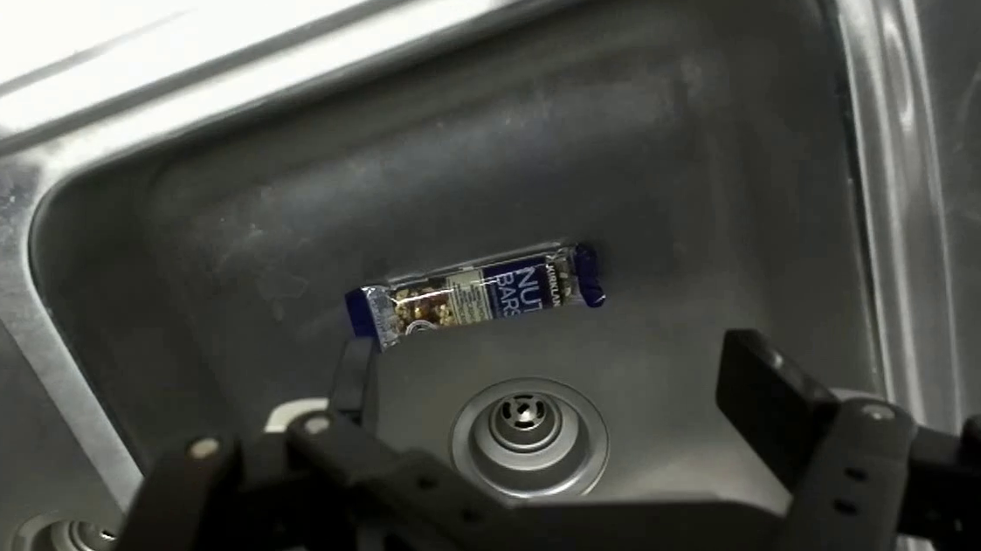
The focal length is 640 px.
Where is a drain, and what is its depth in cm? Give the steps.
Position in the image: (528, 448)
Opposite edges: (452, 437), (607, 437)
Size in pixels = 607 − 452 = 155 px
Real size ≈ 11.2 cm
Distance = focal length × real size / size in pixels = 640 × 11.2 / 155 = 46.2 cm
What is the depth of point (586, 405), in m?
0.451
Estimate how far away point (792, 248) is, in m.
0.344
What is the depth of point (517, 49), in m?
0.355
